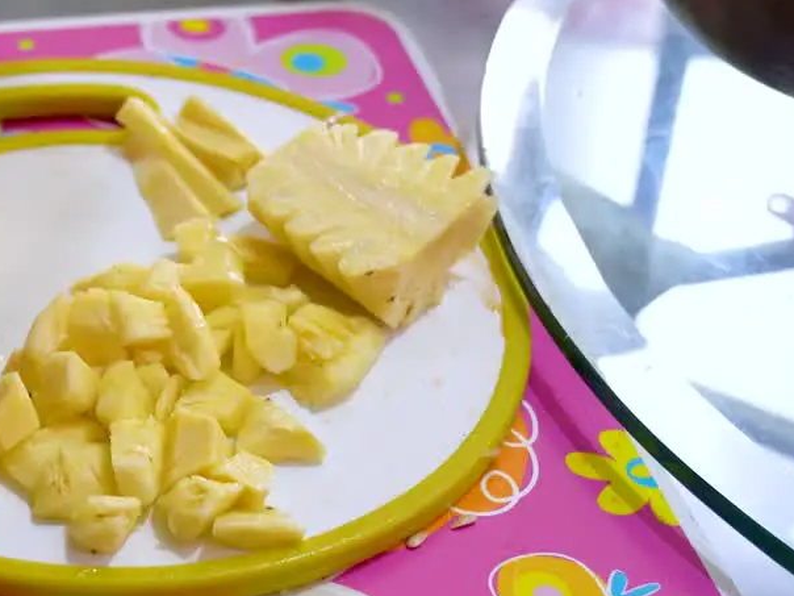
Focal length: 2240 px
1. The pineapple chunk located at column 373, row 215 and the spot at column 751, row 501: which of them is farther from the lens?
The pineapple chunk located at column 373, row 215, I'd say.
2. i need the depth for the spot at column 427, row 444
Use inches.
Depth: 29.7 in.
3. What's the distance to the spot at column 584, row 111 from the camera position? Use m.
Roughly 0.849 m from the viewpoint.
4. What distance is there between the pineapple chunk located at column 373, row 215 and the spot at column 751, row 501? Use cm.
18.1 cm
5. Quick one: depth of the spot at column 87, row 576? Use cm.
Looks like 70.0 cm.
